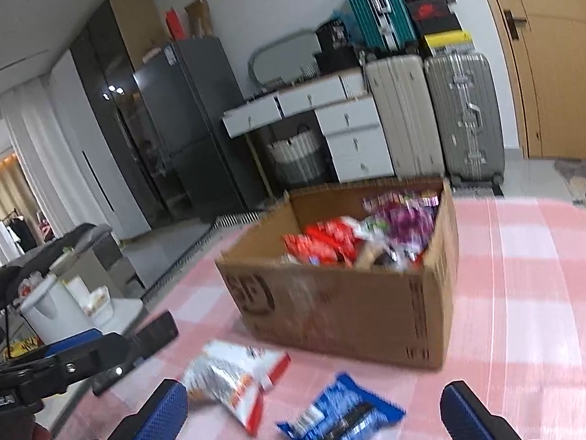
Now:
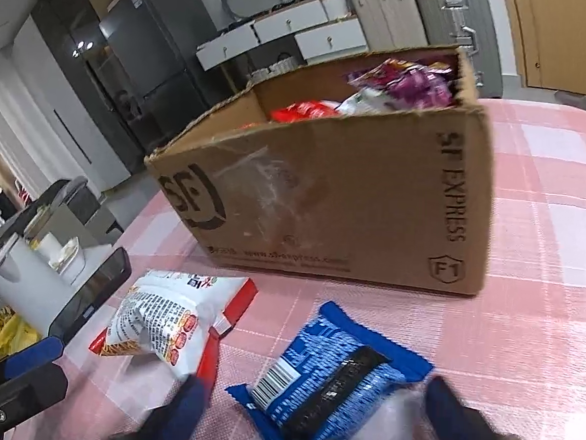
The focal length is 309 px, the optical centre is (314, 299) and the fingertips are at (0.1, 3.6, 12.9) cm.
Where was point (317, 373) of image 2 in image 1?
[335, 415]
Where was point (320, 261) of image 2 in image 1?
[337, 345]
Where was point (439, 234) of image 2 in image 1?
[412, 335]
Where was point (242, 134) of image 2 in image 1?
[295, 266]
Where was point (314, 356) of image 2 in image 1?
[333, 405]
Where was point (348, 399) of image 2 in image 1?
[353, 431]
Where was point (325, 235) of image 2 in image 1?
[341, 331]
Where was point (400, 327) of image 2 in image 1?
[388, 389]
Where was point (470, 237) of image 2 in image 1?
[431, 337]
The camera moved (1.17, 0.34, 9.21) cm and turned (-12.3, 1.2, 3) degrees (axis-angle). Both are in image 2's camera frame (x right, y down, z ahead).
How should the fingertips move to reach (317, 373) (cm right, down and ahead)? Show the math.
Match in image 1: (335, 415)
Lens distortion: too large to triangulate
Depth by eye ~ 12.6 cm
Right of the camera = (x - centre x) * depth / focal length = (317 - 314) * 12.6 / 309 = 0.1 cm
Down from the camera = (y - centre y) * depth / focal length = (373 - 299) * 12.6 / 309 = 3.0 cm
From the fingertips = (right, down, depth) - fingertips = (0.1, 3.0, 12.6) - (0.1, 3.6, 12.9) = (0.0, -0.6, -0.3) cm
If I closed now, would that point be between the fingertips? yes
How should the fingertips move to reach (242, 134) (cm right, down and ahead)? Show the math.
Match in image 1: (295, 266)
Lens distortion: too large to triangulate
Depth by eye ~ 12.1 cm
Right of the camera ~ -3.2 cm
Down from the camera ~ -7.4 cm
From the fingertips = (right, down, depth) - fingertips = (-3.2, -7.4, 12.1) - (0.1, 3.6, 12.9) = (-3.3, -11.0, -0.8) cm
If I closed now, would that point be between the fingertips? no
